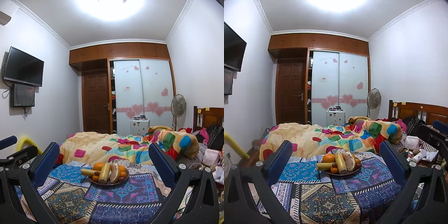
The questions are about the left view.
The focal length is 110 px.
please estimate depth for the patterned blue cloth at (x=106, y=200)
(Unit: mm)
285 millimeters
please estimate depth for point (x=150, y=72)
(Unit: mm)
2225 millimeters
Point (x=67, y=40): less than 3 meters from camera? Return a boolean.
true
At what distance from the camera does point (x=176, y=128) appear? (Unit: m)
2.065 meters
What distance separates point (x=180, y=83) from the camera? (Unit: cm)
186.1 centimeters
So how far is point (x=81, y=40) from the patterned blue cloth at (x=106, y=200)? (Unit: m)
2.851 meters
